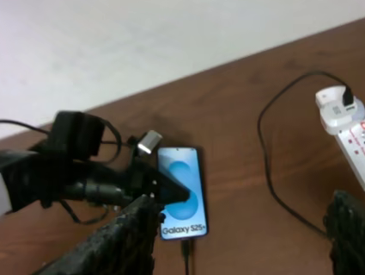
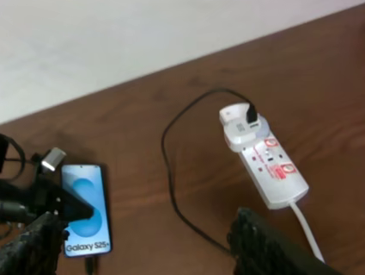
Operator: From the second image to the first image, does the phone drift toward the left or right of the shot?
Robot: right
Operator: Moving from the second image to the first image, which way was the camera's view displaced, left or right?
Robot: left
